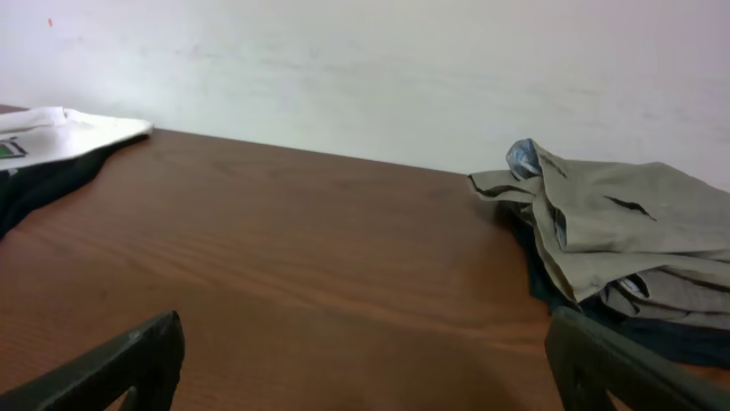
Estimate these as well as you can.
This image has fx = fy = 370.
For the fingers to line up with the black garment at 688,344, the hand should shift 26.9 cm right.
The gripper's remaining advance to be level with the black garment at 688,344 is 15.8 cm.
